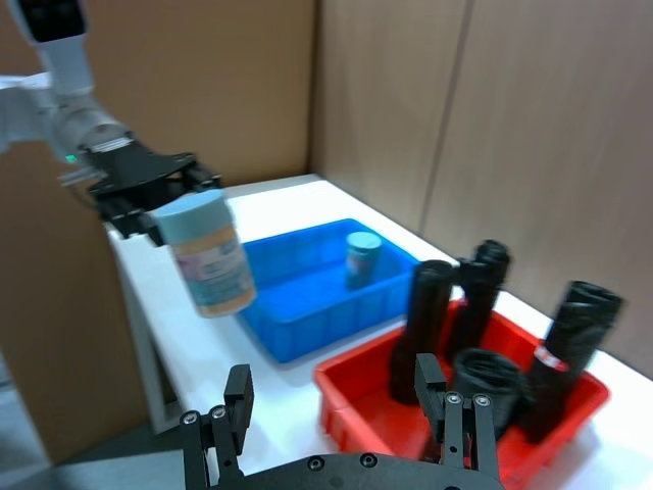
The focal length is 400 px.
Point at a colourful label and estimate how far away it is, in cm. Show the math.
Location: (216, 275)
Edge pixels: (187, 283), (247, 265)
Apparent size = sqrt((247 - 187)^2 + (283 - 265)^2) = 63 px
True size ≈ 4.2 cm
Distance from the camera = focal length * true size / apparent size = 400 * 4.2 / 63 = 26.7 cm
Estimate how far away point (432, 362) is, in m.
0.154
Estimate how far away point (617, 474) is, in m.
0.387
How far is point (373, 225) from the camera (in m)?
0.811
